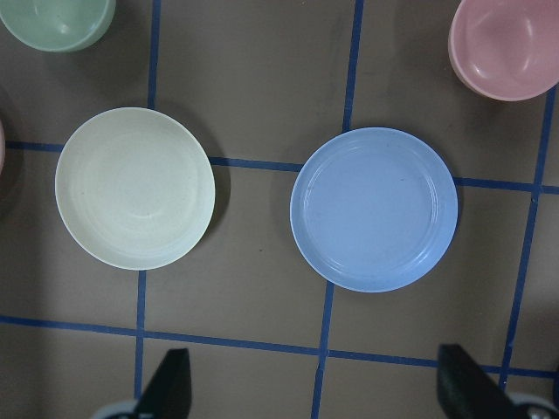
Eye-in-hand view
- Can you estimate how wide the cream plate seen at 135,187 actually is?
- I'd estimate 19.7 centimeters.
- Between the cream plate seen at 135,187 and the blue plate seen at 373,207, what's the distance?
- Looks like 30.2 centimeters.
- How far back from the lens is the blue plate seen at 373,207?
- Around 50.9 centimeters.
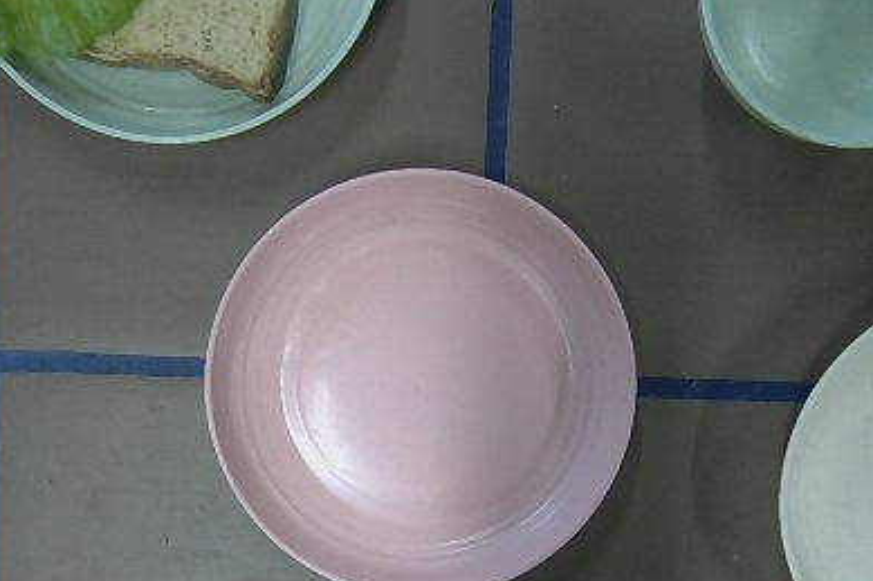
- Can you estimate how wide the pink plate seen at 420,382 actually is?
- I'd estimate 20.2 centimeters.
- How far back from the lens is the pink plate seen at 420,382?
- Around 50.3 centimeters.
